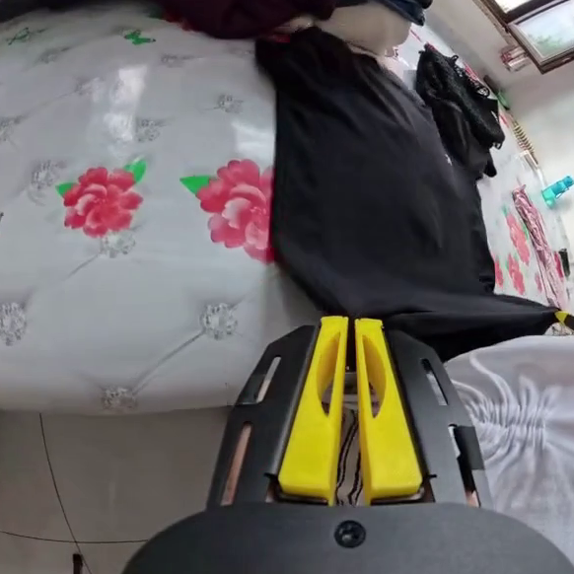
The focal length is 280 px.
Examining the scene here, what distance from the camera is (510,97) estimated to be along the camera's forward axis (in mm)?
1713

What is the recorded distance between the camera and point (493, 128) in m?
0.735

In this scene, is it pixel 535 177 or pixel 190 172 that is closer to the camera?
pixel 190 172

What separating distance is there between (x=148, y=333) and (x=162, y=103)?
334 mm

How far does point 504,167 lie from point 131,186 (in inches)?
61.01

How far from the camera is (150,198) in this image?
12.74 inches

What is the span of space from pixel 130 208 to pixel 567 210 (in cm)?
259.4

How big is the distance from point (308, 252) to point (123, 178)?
0.260m

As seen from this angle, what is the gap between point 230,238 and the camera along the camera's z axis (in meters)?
0.353

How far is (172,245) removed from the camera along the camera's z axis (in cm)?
31.9

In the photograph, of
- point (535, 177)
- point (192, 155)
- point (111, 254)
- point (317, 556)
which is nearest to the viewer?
point (317, 556)

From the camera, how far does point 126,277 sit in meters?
0.285

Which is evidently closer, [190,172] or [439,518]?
[439,518]

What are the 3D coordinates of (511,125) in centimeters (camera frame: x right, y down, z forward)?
(171.5, -142.6, 157.9)

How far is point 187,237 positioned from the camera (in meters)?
0.330

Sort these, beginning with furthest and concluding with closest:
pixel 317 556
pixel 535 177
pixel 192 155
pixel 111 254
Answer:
pixel 535 177
pixel 192 155
pixel 111 254
pixel 317 556

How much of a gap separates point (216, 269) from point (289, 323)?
0.111 m

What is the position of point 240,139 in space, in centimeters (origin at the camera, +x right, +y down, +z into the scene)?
(-8.0, -22.3, 40.0)

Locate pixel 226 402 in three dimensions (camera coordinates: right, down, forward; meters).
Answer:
(-0.077, 0.133, 0.313)

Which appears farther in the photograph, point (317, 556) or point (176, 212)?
point (176, 212)

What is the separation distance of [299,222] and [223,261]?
121 millimetres

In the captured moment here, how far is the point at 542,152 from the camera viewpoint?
1524 millimetres

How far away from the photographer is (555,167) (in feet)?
4.706
